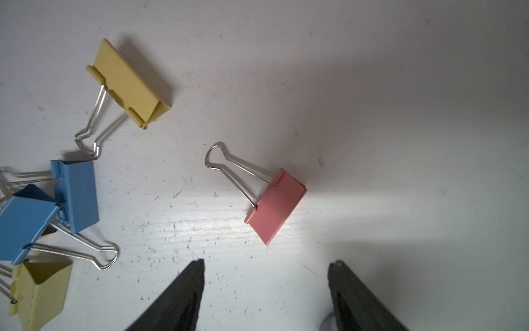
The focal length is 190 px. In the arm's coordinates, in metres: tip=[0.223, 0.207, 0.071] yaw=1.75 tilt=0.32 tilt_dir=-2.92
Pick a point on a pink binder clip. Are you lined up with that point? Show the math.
Pink binder clip: at (285, 191)
Spot straight below the gripper: (267, 223)
Offset right in the image ~ 0.013 m
Offset up in the image ~ 0.024 m
Image right, in the arm's axes = (cos(yaw), sin(yaw)) = (cos(1.75), sin(1.75)) = (-0.178, 0.984)
Image up, in the arm's axes = (-sin(yaw), cos(yaw)) = (-0.984, -0.178)
Move = offset right * image right + offset up * image up = 0.013 * (-0.178, 0.984) + 0.024 * (-0.984, -0.178) = (-0.026, 0.009) m
Goal = tip + move = (0.223, 0.207) + (-0.026, 0.009) = (0.197, 0.216) m
Length of the move = sqrt((-0.026)**2 + 0.009**2) = 0.028 m
Lined up (within 0.02 m)? 0.028 >= 0.02, so no
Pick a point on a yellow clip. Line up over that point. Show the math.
Yellow clip: at (111, 70)
Spot straight below the gripper: (267, 223)
Offset right in the image ~ -0.108 m
Offset up in the image ~ 0.104 m
Image right, in the arm's axes = (cos(yaw), sin(yaw)) = (cos(1.75), sin(1.75)) = (-0.178, 0.984)
Image up, in the arm's axes = (-sin(yaw), cos(yaw)) = (-0.984, -0.178)
Move = offset right * image right + offset up * image up = -0.108 * (-0.178, 0.984) + 0.104 * (-0.984, -0.178) = (-0.083, -0.125) m
Goal = tip + move = (0.223, 0.207) + (-0.083, -0.125) = (0.140, 0.082) m
Length of the move = sqrt((-0.083)**2 + (-0.125)**2) = 0.150 m
Lined up to begin with (within 0.02 m)? 0.150 >= 0.02, so no
